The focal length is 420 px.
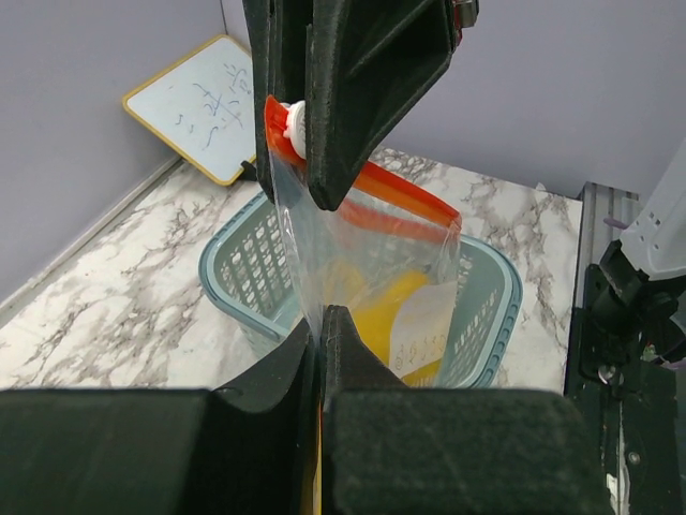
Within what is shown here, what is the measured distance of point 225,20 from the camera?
2.713 feet

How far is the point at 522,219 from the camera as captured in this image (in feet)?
2.345

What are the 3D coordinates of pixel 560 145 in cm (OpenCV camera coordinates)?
(37.8, -20.9, 73.9)

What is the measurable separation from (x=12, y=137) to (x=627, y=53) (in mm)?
852

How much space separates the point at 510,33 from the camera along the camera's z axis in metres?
0.647

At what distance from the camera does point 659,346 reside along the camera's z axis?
22.14 inches

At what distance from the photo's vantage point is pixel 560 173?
77.5 cm

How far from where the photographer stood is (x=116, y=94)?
2.138 ft

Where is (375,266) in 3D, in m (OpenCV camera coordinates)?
(0.012, 0.001, 0.173)

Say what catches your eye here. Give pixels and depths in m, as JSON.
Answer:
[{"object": "zip-top bag", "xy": [364, 258], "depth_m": 0.166}]

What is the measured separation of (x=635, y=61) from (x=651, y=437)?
0.516 meters

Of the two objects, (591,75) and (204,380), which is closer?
(204,380)

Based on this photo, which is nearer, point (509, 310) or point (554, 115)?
point (509, 310)

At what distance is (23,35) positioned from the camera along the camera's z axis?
508 mm

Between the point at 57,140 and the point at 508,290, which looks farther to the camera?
the point at 57,140

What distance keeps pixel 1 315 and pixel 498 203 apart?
779mm

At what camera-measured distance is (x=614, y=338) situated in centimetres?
55.5

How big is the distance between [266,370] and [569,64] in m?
0.741
